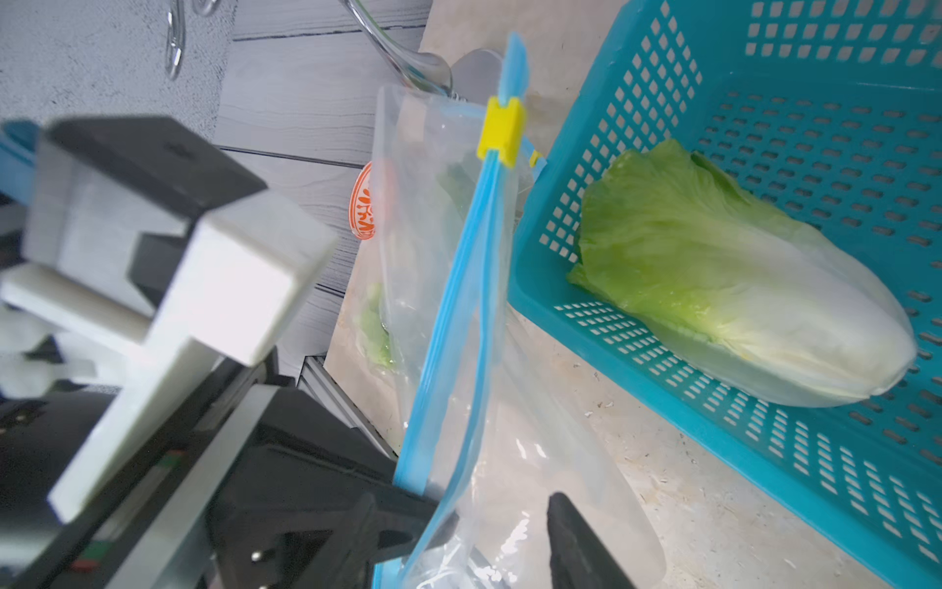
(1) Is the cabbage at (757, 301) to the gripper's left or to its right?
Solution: Pretty sure it's right.
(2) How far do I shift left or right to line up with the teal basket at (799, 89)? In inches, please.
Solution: It's 9 inches to the right.
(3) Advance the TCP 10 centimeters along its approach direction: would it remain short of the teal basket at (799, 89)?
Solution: Yes
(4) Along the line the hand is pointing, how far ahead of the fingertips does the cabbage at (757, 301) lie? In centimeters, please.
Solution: Around 10 centimeters to go.
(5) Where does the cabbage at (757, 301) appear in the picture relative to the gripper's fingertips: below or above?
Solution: The cabbage at (757, 301) appears above the gripper's fingertips in the picture.
